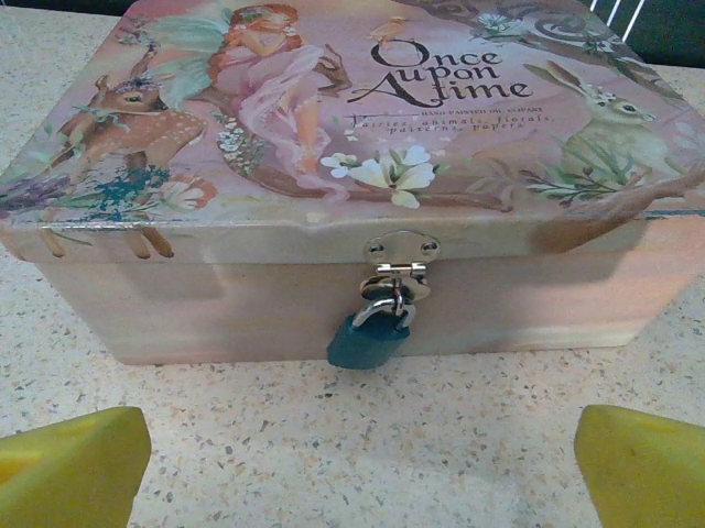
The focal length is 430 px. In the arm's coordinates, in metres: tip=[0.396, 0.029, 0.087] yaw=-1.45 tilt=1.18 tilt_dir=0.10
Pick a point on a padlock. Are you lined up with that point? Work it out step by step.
Padlock: at (370, 334)
Where the gripper would land, going straight down: (351, 510)
Error right in the image ≈ 0.006 m
Error up in the image ≈ 0.046 m
Image right, in the arm's axes = (cos(yaw), sin(yaw)) = (cos(-1.45), sin(-1.45)) = (0.121, -0.993)
Image up, in the arm's axes = (-sin(yaw), cos(yaw)) = (0.993, 0.121)
Move = error right · image right + error up · image up = 0.006 · (0.121, -0.993) + 0.046 · (0.993, 0.121) = (0.046, 0.000) m
Goal = tip + move = (0.396, 0.029) + (0.046, 0.000) = (0.442, 0.029) m
Distance to move = √(0.046² + 0.000²) = 0.046 m
Lined up (within 0.02 m)? 0.046 ≥ 0.02, so no
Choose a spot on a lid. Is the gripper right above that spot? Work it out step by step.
Lid: at (234, 131)
Where the gripper would land, going straight down: (351, 510)
Error right in the image ≈ -0.043 m
Error up in the image ≈ 0.099 m
Image right, in the arm's axes = (cos(yaw), sin(yaw)) = (cos(-1.45), sin(-1.45)) = (0.121, -0.993)
Image up, in the arm's axes = (-sin(yaw), cos(yaw)) = (0.993, 0.121)
Move = error right · image right + error up · image up = -0.043 · (0.121, -0.993) + 0.099 · (0.993, 0.121) = (0.093, 0.055) m
Goal = tip + move = (0.396, 0.029) + (0.093, 0.055) = (0.489, 0.084) m
Distance to move = √(0.093² + 0.055²) = 0.108 m
Lined up (within 0.02 m)? 0.108 ≥ 0.02, so no
